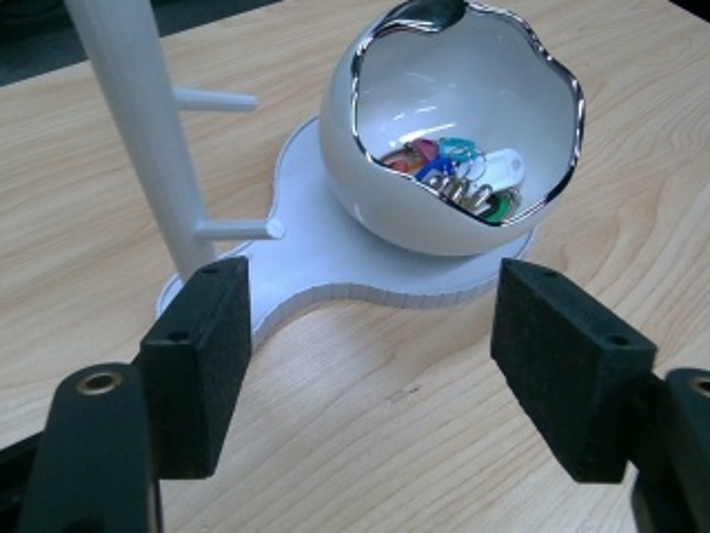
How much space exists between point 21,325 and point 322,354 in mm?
163

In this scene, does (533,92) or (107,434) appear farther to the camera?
(533,92)

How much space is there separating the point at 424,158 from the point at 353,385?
134 millimetres

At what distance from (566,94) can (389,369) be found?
0.562 ft

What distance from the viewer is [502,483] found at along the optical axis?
0.230 m

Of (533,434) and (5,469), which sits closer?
(5,469)

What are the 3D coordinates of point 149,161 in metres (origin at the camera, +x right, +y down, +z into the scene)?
(-0.067, -0.034, 0.153)

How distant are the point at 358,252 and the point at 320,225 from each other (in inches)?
1.13

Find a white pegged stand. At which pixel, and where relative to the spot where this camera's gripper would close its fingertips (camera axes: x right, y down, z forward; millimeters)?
(322, 260), offset (-21, -11, 157)

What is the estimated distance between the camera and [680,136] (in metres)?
0.380

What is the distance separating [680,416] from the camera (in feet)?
0.207

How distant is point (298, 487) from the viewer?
22.0cm

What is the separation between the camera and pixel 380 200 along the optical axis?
224 mm

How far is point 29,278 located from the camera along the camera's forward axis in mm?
262

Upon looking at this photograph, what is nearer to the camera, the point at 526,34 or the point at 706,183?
the point at 526,34

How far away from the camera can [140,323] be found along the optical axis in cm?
25.4

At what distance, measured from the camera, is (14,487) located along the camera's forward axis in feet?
0.199

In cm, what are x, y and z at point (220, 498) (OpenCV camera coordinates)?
(-6.1, 10.5, 21.3)
